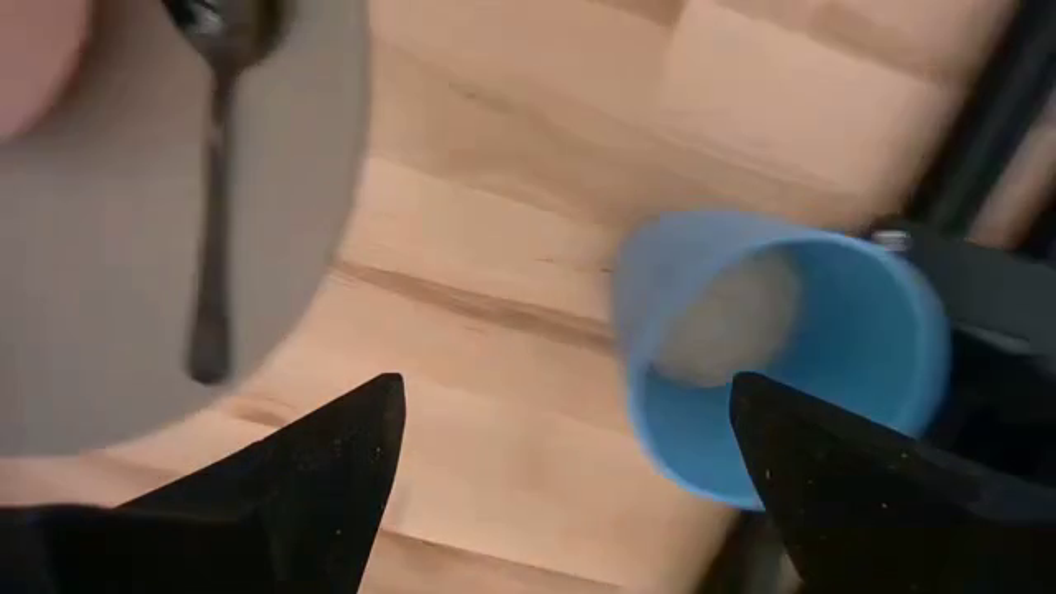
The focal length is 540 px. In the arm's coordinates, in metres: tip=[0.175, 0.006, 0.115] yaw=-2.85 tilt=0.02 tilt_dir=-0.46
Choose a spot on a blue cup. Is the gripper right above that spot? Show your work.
Blue cup: at (781, 360)
Where the gripper would land: (555, 244)
Gap right in the picture: about 0.102 m
Gap up in the picture: about -0.051 m
Picture right, in the arm's axes = (cos(yaw), sin(yaw)) = (cos(-2.85), sin(-2.85)) = (-0.958, -0.287)
Picture up, in the arm's axes = (-sin(yaw), cos(yaw)) = (0.287, -0.958)
Move = gap right * picture right + gap up * picture up = 0.102 * (-0.958, -0.287) + (-0.051) * (0.287, -0.958) = (-0.112, 0.020) m
Target = tip + move = (0.175, 0.006) + (-0.112, 0.020) = (0.063, 0.026) m
Distance to move = sqrt((-0.112)^2 + 0.020^2) = 0.114 m
Lined up (within 0.02 m)? 0.114 >= 0.02, so no
